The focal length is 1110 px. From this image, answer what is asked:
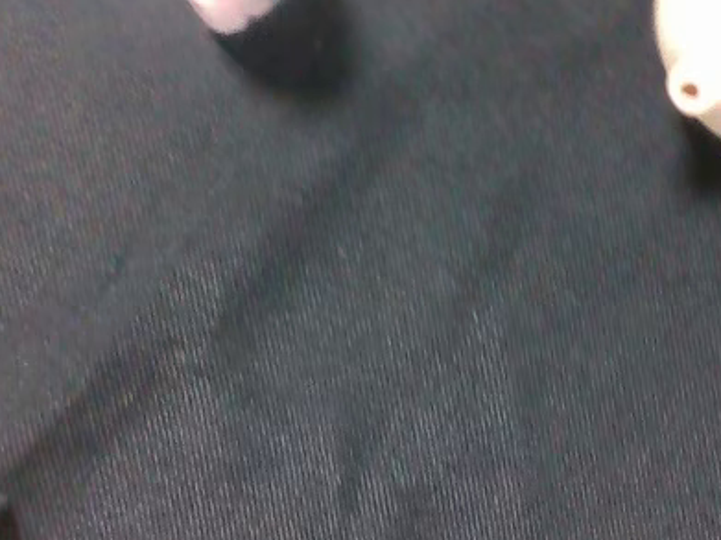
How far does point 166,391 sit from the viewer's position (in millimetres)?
358

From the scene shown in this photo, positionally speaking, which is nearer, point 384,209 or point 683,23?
point 683,23

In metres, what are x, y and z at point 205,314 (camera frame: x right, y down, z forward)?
(-0.049, 0.014, 0.358)

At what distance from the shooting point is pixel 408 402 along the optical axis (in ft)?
1.181

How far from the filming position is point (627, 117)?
360 millimetres

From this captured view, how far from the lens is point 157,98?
356 millimetres

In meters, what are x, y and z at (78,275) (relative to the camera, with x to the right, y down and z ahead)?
(-0.089, 0.002, 0.357)

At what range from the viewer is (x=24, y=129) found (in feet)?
1.167

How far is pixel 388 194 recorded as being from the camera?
35.8cm

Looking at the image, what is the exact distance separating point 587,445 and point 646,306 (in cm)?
4.9

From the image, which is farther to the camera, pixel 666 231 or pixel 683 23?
pixel 666 231

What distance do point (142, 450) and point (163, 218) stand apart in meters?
0.074

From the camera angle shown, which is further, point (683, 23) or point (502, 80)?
point (502, 80)

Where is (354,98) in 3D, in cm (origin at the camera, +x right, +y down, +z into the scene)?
(-0.2, -5.5, 35.8)

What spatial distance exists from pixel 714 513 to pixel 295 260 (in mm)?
161

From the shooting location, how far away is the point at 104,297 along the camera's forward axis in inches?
14.05

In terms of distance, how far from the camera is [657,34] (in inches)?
13.02

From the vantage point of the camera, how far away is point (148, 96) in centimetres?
35.6

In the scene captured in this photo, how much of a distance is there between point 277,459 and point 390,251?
0.251ft

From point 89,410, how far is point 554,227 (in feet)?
0.525

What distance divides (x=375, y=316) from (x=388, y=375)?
0.020 meters
